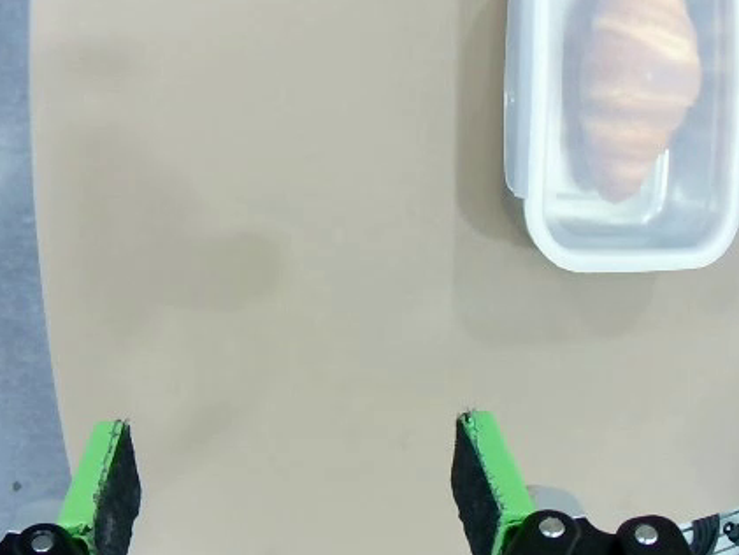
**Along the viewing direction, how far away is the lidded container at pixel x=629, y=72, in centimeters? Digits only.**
33.8

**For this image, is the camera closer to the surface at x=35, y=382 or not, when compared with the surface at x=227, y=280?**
no

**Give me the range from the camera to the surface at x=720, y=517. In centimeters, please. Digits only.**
61.8

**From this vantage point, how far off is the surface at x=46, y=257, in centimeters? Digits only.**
30.9

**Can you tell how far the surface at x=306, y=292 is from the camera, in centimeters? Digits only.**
34.0

